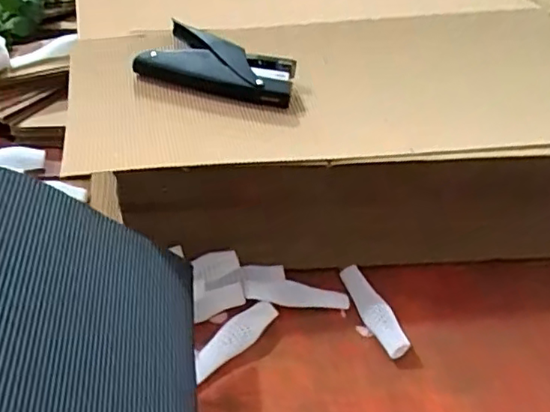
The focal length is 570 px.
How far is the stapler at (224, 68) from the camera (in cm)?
56.6
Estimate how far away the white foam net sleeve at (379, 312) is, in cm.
53.2
